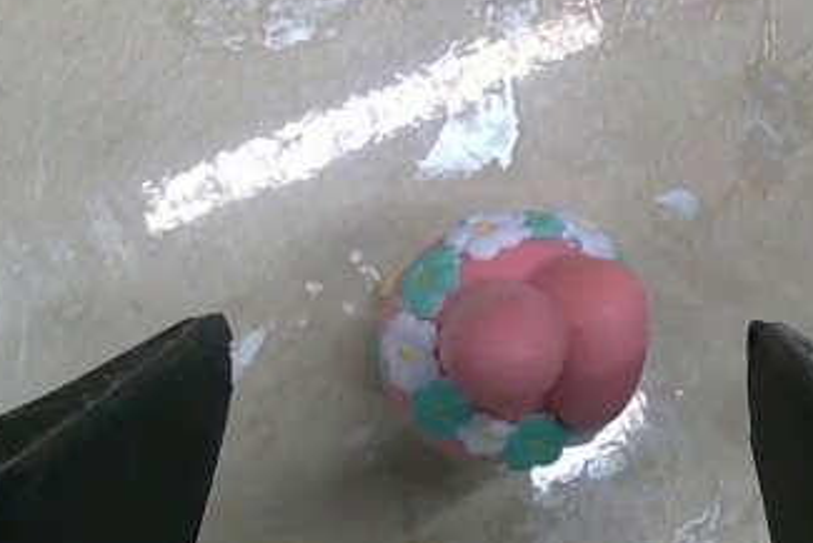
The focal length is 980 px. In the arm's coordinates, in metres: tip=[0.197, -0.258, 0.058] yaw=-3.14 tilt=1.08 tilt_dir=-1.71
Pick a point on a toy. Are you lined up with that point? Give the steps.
Toy: at (514, 329)
Going straight down, the gripper lands at: (484, 349)
Error right in the picture ≈ -0.001 m
Error up in the picture ≈ 0.002 m
Picture right, in the arm's axes = (cos(yaw), sin(yaw)) = (cos(-3.14), sin(-3.14)) = (-1.000, -0.002)
Picture up, in the arm's axes = (-sin(yaw), cos(yaw)) = (0.002, -1.000)
Move = error right * picture right + error up * picture up = -0.001 * (-1.000, -0.002) + 0.002 * (0.002, -1.000) = (0.001, -0.002) m
Goal = tip + move = (0.197, -0.258) + (0.001, -0.002) = (0.198, -0.260) m
Length of the move = sqrt(0.001^2 + (-0.002)^2) = 0.002 m
Lined up (within 0.02 m)? 0.002 < 0.02, so yes
